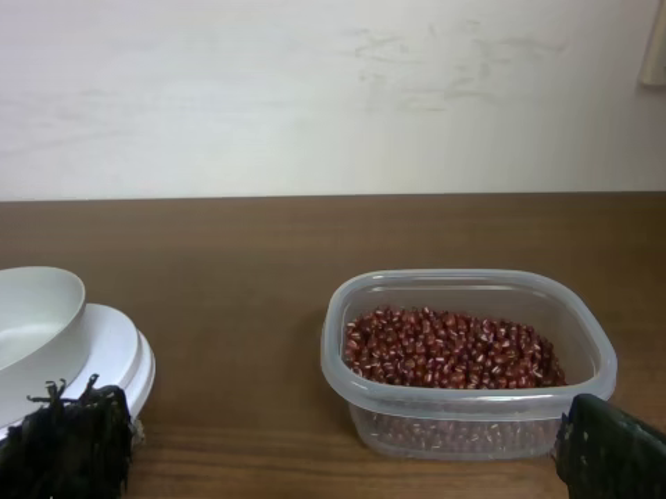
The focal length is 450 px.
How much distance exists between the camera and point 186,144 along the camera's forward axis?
2.009ft

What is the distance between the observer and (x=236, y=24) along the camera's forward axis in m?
0.53

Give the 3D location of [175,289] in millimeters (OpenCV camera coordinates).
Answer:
(-153, 39, 447)

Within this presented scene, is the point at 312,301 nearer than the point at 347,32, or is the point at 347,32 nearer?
the point at 312,301

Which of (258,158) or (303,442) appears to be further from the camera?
(258,158)

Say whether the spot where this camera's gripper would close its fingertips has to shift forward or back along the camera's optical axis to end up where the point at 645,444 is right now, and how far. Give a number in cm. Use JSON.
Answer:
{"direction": "back", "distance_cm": 2.5}

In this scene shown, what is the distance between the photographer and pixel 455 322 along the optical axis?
300 mm

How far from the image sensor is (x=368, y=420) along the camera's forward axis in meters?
0.26

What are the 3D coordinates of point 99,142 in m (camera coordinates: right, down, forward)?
(-0.316, -0.146, 0.619)

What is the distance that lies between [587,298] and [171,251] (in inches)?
16.95

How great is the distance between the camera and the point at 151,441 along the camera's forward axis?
0.29 meters

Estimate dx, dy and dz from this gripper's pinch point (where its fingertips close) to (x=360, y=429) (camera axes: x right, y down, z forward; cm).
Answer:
(1.3, 7.3, 17.4)

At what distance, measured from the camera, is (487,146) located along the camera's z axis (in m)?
0.58

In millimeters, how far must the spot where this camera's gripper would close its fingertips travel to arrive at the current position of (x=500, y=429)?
177

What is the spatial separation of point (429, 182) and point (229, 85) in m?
0.29

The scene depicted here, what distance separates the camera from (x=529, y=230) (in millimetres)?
513

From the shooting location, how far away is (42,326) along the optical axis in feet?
1.07

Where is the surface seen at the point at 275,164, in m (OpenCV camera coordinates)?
(-0.077, -0.116, 0.617)

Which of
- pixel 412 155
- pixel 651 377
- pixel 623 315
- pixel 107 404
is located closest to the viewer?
pixel 107 404

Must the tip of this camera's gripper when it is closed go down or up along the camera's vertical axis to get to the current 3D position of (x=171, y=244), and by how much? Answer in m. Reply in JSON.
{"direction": "up", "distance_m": 0.040}

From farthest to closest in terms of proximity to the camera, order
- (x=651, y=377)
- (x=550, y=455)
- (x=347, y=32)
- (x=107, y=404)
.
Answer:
(x=347, y=32), (x=651, y=377), (x=550, y=455), (x=107, y=404)

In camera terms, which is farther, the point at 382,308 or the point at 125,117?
the point at 125,117

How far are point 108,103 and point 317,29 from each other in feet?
0.94

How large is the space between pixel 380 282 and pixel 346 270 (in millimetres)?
151

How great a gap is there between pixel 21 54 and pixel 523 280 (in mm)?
638

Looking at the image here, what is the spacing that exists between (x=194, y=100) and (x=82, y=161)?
7.54 inches

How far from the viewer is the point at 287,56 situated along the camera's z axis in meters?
0.55
